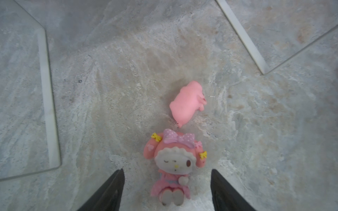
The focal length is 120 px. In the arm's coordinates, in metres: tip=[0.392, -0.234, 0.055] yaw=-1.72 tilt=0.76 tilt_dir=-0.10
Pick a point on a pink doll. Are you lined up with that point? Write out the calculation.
Pink doll: at (173, 162)
Spot straight below the gripper: (167, 172)
Error right in the image ≈ 0.006 m
Error up in the image ≈ 0.007 m
Image right, in the arm's axes = (cos(yaw), sin(yaw)) = (cos(-1.72), sin(-1.72)) = (-0.149, -0.989)
Image up, in the arm's axes = (-sin(yaw), cos(yaw)) = (0.989, -0.149)
Move = error right * image right + error up * image up = 0.006 * (-0.149, -0.989) + 0.007 * (0.989, -0.149) = (0.006, -0.007) m
Goal = tip + move = (0.392, -0.234) + (0.006, -0.007) = (0.398, -0.241) m
Distance to move = sqrt(0.006^2 + (-0.007)^2) = 0.009 m
Lined up (within 0.02 m)? 0.009 < 0.02, so yes
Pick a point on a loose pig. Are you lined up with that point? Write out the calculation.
Loose pig: at (188, 102)
Spot straight below the gripper: (167, 172)
Error right in the image ≈ 0.023 m
Error up in the image ≈ 0.061 m
Image right, in the arm's axes = (cos(yaw), sin(yaw)) = (cos(-1.72), sin(-1.72)) = (-0.149, -0.989)
Image up, in the arm's axes = (-sin(yaw), cos(yaw)) = (0.989, -0.149)
Move = error right * image right + error up * image up = 0.023 * (-0.149, -0.989) + 0.061 * (0.989, -0.149) = (0.057, -0.032) m
Goal = tip + move = (0.392, -0.234) + (0.057, -0.032) = (0.449, -0.266) m
Distance to move = sqrt(0.057^2 + (-0.032)^2) = 0.065 m
Lined up (within 0.02 m)? 0.065 >= 0.02, so no
